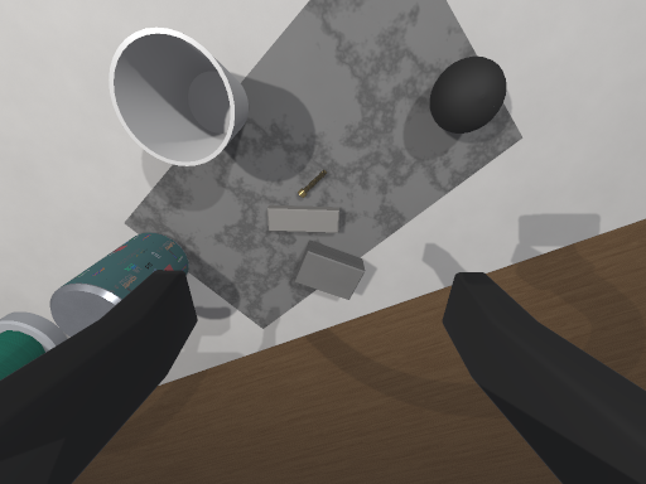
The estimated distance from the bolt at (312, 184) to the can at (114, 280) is 201 mm.
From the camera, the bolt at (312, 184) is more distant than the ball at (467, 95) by 81 mm.
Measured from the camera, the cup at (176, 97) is 241 mm away.
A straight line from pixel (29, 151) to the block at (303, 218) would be 291 mm long.
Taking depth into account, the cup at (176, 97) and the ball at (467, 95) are 239 mm apart.
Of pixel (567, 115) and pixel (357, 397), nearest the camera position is pixel (567, 115).
